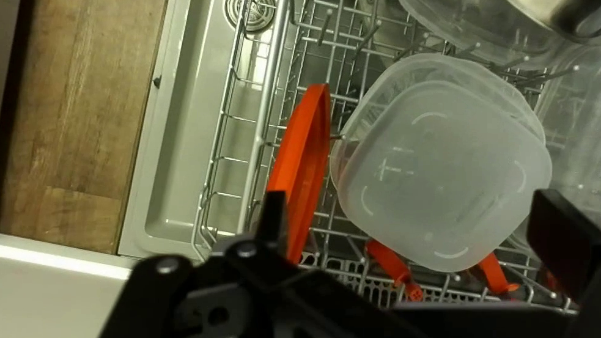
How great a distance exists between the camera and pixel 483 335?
86 millimetres

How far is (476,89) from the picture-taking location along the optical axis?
0.334m

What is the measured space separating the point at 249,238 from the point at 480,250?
28.2cm

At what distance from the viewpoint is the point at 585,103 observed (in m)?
0.356

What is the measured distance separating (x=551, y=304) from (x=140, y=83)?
811mm

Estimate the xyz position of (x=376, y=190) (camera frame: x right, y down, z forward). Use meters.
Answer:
(0.060, 0.017, 0.351)

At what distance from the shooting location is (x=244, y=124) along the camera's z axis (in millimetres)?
762

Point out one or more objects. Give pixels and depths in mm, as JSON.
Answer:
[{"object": "rack", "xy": [269, 93], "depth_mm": 286}, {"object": "red lid", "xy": [299, 173], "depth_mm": 306}, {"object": "container", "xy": [444, 173], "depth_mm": 336}]

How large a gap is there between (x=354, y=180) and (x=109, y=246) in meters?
0.738

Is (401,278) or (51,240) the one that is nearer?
(401,278)

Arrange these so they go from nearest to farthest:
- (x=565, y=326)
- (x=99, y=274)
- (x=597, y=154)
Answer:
(x=565, y=326), (x=597, y=154), (x=99, y=274)

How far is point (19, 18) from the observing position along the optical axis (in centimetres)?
90.1

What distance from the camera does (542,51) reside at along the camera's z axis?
13.80 inches

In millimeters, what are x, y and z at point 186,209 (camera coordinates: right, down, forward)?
(-192, 69, 773)

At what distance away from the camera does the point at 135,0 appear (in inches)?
35.88

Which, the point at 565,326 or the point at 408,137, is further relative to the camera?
the point at 408,137

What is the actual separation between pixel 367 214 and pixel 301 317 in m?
0.279

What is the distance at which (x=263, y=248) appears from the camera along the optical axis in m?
0.118
